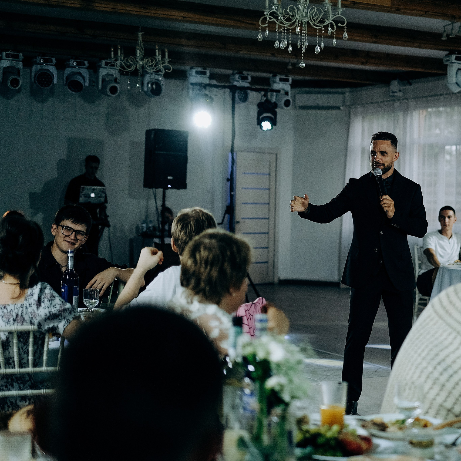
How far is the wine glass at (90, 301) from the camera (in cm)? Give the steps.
Edge pixels: (90, 288), (90, 312)
Actual size ≈ 11.5 cm
Size in the image = 312 - 288 = 24 px
Focal length ≈ 1020 px
Depth = focal length · actual size / size in the image = 1020 · 11.5 / 24 = 488.8 cm
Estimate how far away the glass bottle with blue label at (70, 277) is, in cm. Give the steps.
Edge pixels: (73, 250), (73, 307)
Actual size ≈ 27.3 cm
Size in the image = 307 - 250 = 57 px
Depth = focal length · actual size / size in the image = 1020 · 27.3 / 57 = 488.5 cm
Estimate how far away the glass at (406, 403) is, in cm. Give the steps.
Edge pixels: (408, 382), (408, 425)
Actual size ≈ 12.1 cm
Size in the image = 425 - 382 = 43 px
Depth = focal length · actual size / size in the image = 1020 · 12.1 / 43 = 287.0 cm
